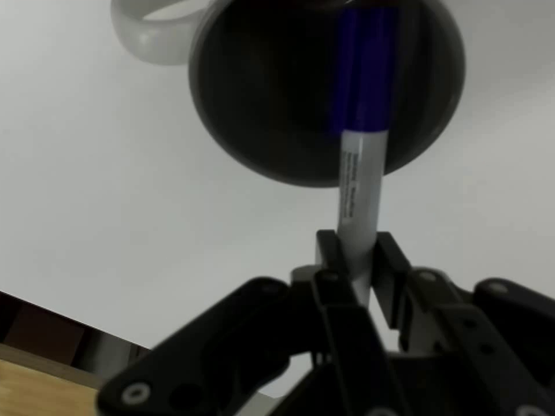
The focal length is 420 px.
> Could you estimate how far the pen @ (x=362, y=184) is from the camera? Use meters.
0.151
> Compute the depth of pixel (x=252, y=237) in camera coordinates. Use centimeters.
40.8
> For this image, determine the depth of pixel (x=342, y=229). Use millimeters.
158
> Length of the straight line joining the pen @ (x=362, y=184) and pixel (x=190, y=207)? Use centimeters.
25.6
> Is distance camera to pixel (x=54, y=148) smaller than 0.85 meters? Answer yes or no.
yes
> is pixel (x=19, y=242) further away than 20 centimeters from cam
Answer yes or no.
yes
